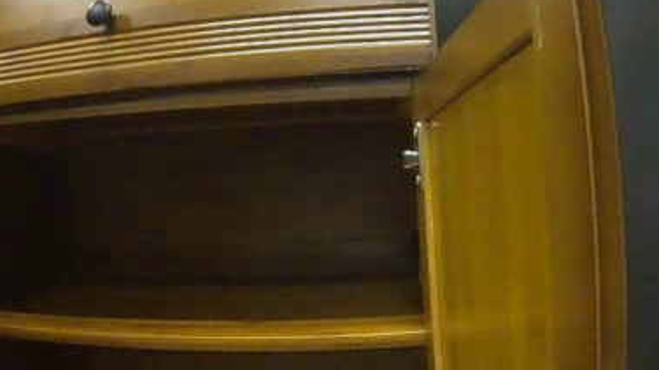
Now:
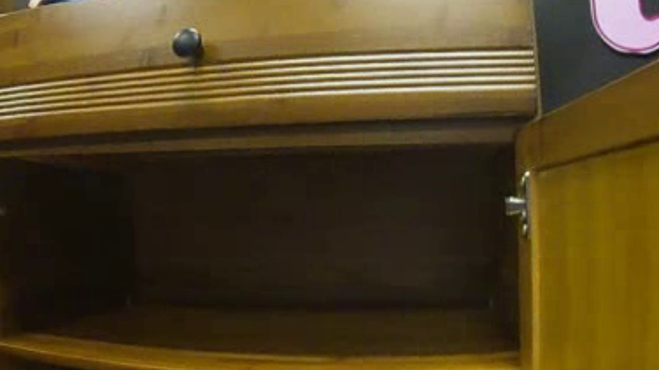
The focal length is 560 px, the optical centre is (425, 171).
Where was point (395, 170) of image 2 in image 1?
[320, 144]
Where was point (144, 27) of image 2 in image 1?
[65, 0]
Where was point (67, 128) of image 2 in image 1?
out of view
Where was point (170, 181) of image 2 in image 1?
[104, 161]
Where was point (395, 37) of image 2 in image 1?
out of view
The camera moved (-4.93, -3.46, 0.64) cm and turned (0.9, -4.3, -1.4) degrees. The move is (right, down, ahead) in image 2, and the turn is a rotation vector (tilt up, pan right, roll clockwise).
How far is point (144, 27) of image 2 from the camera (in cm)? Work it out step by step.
In image 1: (65, 0)
Lens distortion: too large to triangulate
Estimated depth ≈ 44.5 cm
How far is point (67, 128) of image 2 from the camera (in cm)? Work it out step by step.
In image 1: out of view, so can't triangulate
Estimated depth ≈ 43.2 cm
